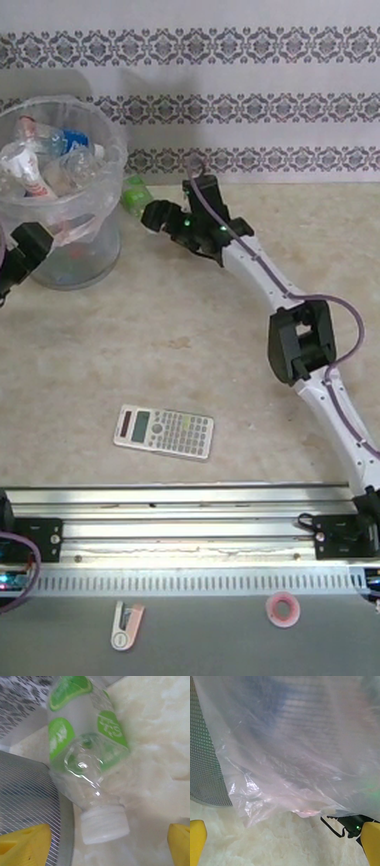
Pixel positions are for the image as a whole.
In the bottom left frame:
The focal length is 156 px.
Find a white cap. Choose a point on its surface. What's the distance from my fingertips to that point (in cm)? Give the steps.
Where the fingertips would meet: pixel (109, 831), depth ≈ 9.3 cm
White cap: pixel (103, 824), depth ≈ 9.6 cm
Ahead = object depth − fingertip depth = 9.6 − 9.3 = 0.3 cm
Right of the fingertips ≈ -0.3 cm
Down from the fingertips ≈ -0.3 cm
Total distance = √(ahead² + right² + down²) = √(0.3² + (-0.3)² + (-0.3)²) = 0.5 cm
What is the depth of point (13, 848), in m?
0.064
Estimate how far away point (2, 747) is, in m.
0.469
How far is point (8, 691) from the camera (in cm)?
21.2
